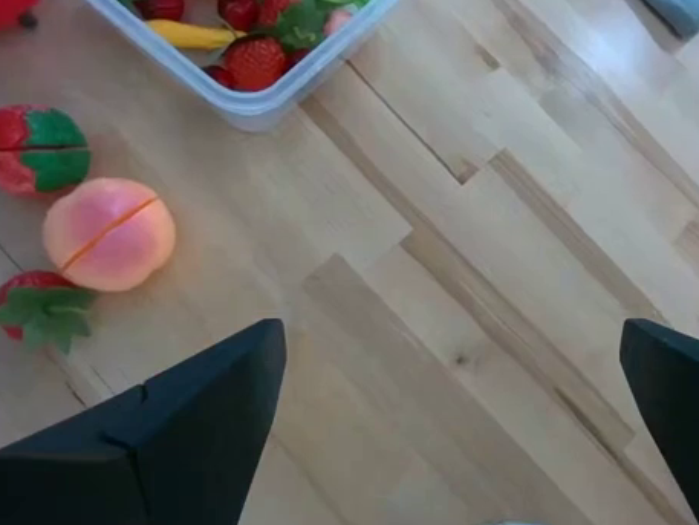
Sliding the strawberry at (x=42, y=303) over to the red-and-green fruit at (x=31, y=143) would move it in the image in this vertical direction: up.
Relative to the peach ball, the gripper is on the right.
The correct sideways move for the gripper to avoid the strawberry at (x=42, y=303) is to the right.
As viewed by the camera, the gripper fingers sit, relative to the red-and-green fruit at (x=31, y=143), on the right.
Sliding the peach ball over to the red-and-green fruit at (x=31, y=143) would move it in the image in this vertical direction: up.
